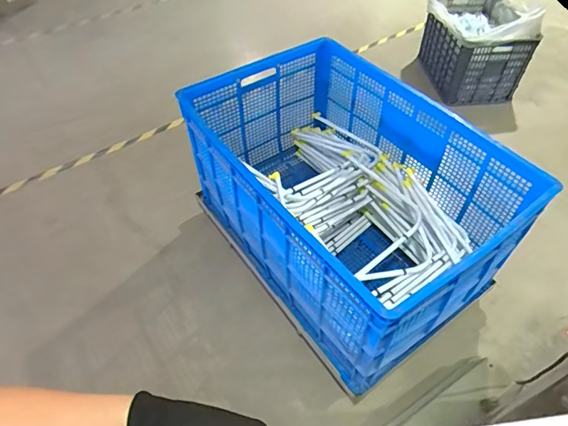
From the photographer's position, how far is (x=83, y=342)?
1550 millimetres

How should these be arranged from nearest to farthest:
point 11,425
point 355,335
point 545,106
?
point 11,425 → point 355,335 → point 545,106

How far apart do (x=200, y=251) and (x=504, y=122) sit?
5.939 feet

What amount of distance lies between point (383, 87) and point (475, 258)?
0.793 metres

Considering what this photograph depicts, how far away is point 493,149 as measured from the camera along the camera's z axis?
121.7 centimetres

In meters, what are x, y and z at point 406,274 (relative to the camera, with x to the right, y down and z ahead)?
(0.382, 0.192, 1.254)

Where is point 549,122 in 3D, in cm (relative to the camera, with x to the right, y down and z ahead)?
(144.0, -49.4, 215.8)

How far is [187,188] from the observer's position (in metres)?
1.898

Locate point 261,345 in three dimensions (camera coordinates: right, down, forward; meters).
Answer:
(-0.078, 0.473, 1.453)

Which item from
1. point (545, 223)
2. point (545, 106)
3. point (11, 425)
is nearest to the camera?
point (11, 425)

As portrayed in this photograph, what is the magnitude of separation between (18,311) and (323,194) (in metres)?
1.592

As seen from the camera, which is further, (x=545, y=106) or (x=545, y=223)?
(x=545, y=106)

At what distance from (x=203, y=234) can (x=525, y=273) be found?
140.8 centimetres

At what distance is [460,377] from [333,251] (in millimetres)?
621

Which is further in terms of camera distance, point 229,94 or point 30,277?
point 30,277

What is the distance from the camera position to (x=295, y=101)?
1732mm

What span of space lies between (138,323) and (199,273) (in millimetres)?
288

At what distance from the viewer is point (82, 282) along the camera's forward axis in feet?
6.648

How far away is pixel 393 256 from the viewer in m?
1.624

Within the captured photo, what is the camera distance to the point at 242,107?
61.90 inches

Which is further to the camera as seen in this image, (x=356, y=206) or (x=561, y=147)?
(x=561, y=147)

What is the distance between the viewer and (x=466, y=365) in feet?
4.502

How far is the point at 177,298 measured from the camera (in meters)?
1.610
